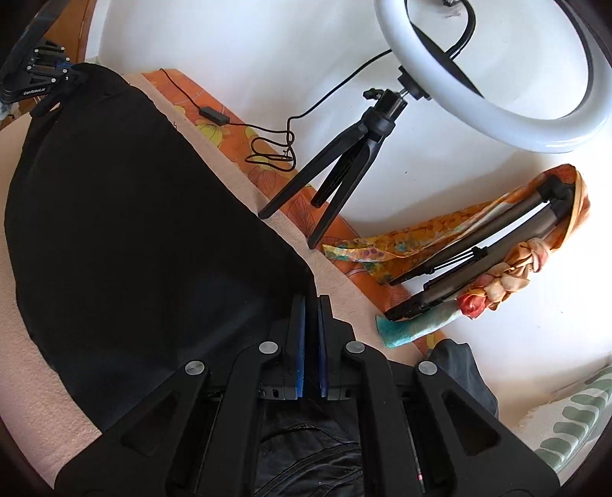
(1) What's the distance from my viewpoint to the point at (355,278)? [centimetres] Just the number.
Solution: 31.7
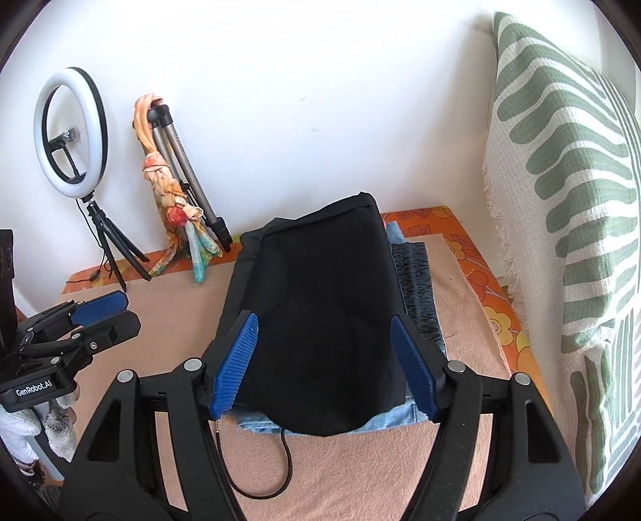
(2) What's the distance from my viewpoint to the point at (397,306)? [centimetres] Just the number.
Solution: 19.1
